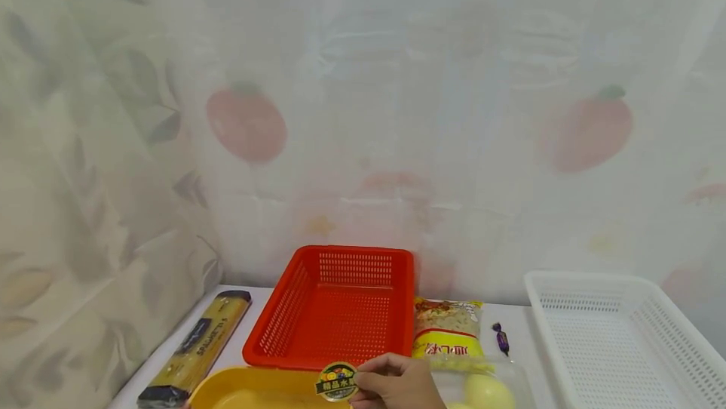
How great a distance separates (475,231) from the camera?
2.394 ft

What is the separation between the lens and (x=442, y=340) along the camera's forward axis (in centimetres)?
63.0

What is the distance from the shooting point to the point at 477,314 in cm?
69.6

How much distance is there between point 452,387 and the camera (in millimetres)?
544

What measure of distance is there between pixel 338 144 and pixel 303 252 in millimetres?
290

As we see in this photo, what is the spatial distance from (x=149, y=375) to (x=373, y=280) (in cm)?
47.6

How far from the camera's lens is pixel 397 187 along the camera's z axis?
29.93 inches

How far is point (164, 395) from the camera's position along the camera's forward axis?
1.933ft

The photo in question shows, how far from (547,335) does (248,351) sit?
50.5 cm

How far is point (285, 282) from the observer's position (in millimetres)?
726

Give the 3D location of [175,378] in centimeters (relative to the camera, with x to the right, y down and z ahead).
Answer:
(-32.1, 33.1, 61.5)

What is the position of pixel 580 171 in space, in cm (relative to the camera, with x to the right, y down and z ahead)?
(40.2, -6.8, 62.5)

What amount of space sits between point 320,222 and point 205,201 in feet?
0.795

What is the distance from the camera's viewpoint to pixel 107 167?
1.949ft

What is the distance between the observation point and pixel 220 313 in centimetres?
76.2

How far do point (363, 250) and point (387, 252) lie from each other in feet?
0.180

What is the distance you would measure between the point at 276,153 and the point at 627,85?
630 millimetres

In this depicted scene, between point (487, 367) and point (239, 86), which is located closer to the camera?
point (487, 367)

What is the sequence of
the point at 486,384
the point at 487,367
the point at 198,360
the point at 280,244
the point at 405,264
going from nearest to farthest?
1. the point at 486,384
2. the point at 487,367
3. the point at 198,360
4. the point at 405,264
5. the point at 280,244

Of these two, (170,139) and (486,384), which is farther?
(170,139)

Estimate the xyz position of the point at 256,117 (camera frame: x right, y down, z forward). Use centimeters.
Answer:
(-19.7, -17.7, 69.9)

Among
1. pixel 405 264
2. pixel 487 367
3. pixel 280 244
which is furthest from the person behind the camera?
pixel 280 244

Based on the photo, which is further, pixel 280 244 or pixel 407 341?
pixel 280 244
